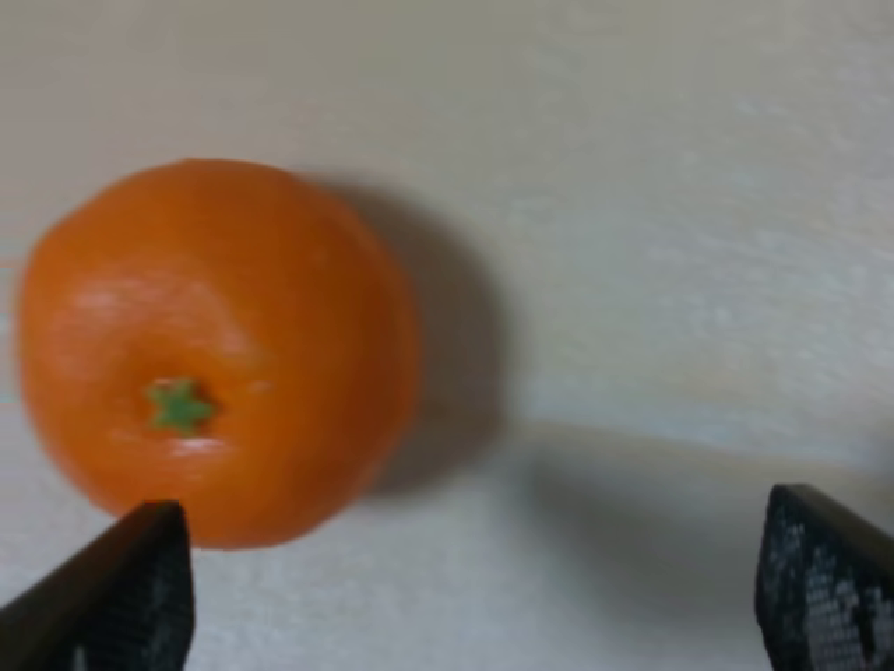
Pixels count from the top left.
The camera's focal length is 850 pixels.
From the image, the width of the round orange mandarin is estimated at 7.5 cm.
